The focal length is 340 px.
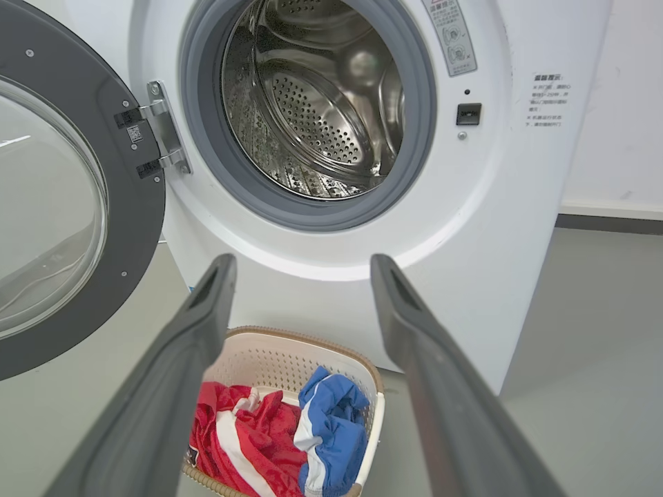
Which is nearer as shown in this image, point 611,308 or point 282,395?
point 282,395

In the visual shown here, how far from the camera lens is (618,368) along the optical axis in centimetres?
64.4

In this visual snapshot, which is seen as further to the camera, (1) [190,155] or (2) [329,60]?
(2) [329,60]

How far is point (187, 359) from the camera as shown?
7.5 centimetres

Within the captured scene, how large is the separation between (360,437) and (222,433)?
0.629ft

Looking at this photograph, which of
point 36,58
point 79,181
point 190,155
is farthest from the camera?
point 190,155

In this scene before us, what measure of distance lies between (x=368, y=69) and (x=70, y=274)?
659 mm

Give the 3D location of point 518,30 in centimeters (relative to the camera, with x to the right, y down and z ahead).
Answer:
(15.7, -18.4, 29.8)

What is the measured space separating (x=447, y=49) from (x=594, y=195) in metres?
0.799

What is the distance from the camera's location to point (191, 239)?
601 millimetres

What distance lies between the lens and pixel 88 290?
444 millimetres

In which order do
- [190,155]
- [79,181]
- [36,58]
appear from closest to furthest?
1. [36,58]
2. [79,181]
3. [190,155]

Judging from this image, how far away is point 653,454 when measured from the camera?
0.526 meters

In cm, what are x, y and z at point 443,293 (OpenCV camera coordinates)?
(15.3, 6.1, 49.0)

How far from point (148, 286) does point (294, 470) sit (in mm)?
715

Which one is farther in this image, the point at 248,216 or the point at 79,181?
the point at 248,216

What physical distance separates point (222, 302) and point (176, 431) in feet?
0.111

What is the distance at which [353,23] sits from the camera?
2.092 ft

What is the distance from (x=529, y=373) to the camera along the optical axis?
25.66 inches

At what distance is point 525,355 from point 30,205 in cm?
82.6

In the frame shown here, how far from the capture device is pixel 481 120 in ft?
1.194

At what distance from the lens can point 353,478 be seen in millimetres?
440

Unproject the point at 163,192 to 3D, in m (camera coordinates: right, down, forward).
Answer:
(-0.259, -0.086, 0.502)
